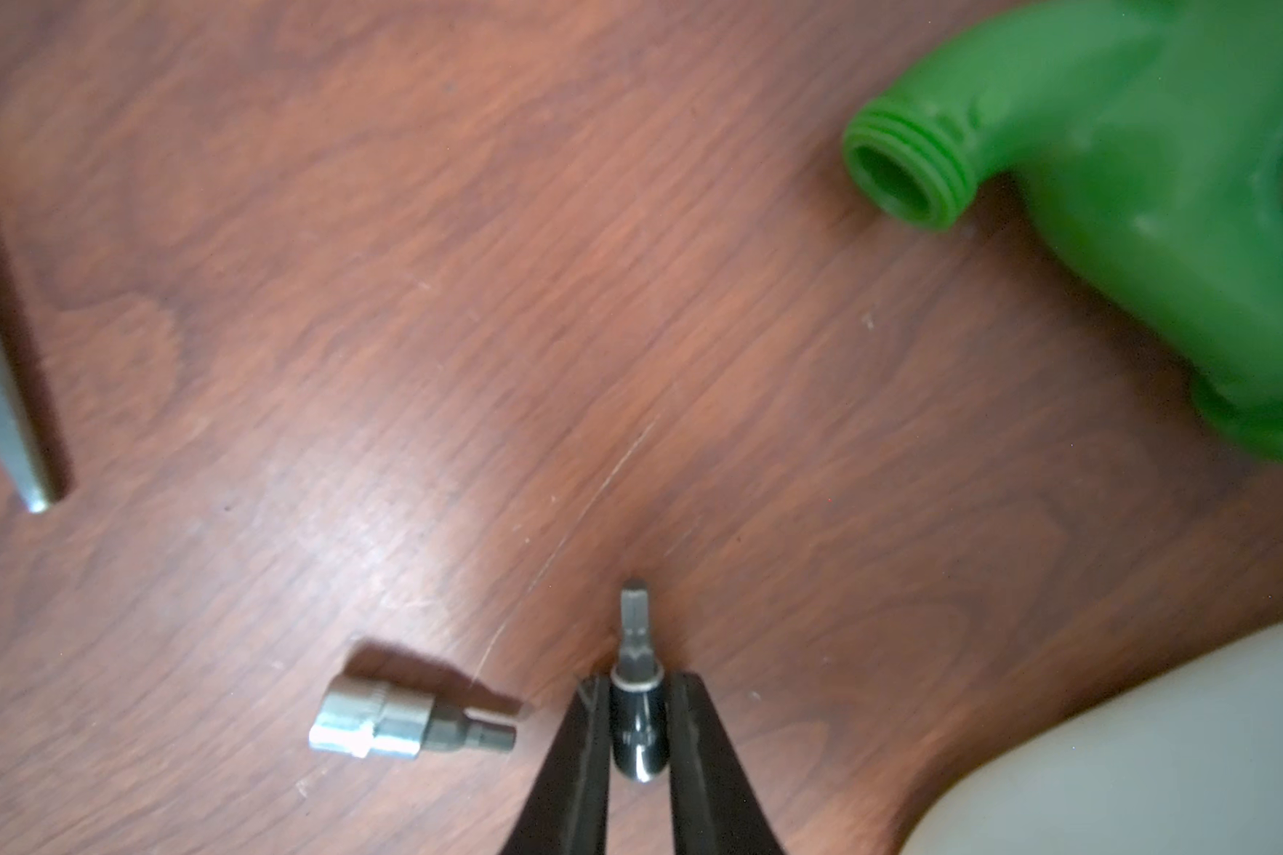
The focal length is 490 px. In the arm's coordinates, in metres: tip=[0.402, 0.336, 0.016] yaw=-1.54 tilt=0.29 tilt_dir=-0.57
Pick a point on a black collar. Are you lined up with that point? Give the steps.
Black collar: at (638, 725)
Going straight down, the gripper lands at: (648, 707)
Error right in the image ~ -0.004 m
Error up in the image ~ 0.004 m
Image right, in the arm's axes = (cos(yaw), sin(yaw)) = (cos(-1.54), sin(-1.54)) = (0.031, -1.000)
Image up, in the arm's axes = (-sin(yaw), cos(yaw)) = (1.000, 0.031)
Move = error right * image right + error up * image up = -0.004 * (0.031, -1.000) + 0.004 * (1.000, 0.031) = (0.004, 0.004) m
Target = tip + move = (0.402, 0.336) + (0.004, 0.004) = (0.406, 0.340) m
Distance to move = sqrt(0.004**2 + 0.004**2) = 0.006 m
Lined up (within 0.02 m)? 0.006 < 0.02, so yes
